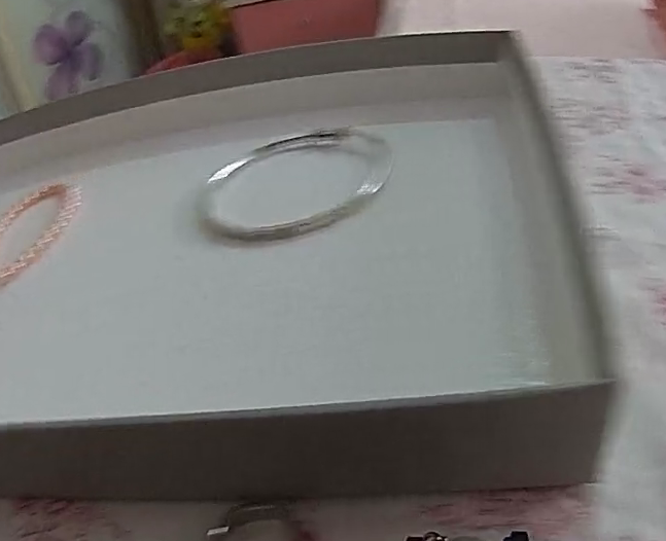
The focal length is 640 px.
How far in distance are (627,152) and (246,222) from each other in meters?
0.151

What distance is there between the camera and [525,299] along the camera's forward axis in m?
0.174

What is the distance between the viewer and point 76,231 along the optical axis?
0.259 m

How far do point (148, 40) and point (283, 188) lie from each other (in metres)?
2.236

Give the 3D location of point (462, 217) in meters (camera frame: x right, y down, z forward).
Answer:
(0.043, -0.018, 0.211)

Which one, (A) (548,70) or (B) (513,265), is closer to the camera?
(B) (513,265)

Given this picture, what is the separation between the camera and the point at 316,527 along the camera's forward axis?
134 millimetres

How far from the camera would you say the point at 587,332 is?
0.436 ft

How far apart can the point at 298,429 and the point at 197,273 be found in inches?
4.32

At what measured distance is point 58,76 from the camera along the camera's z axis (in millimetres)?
1663

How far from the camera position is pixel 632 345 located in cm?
15.6

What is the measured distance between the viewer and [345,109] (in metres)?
0.287

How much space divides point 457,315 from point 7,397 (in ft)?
0.486

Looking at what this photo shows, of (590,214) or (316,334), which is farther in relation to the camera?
(590,214)

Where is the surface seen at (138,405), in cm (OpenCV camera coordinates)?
(-5.7, 3.6, 17.4)

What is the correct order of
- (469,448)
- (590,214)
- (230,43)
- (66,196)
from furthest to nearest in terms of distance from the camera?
1. (230,43)
2. (66,196)
3. (590,214)
4. (469,448)

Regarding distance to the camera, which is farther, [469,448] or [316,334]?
[316,334]

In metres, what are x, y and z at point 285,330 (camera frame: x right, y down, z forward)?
(-0.014, 0.017, 0.184)

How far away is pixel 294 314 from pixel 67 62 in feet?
6.005

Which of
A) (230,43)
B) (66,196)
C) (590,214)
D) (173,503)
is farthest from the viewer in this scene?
(230,43)

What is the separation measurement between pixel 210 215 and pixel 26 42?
63.48 inches

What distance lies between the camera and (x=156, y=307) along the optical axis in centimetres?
20.6

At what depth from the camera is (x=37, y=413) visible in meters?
0.181
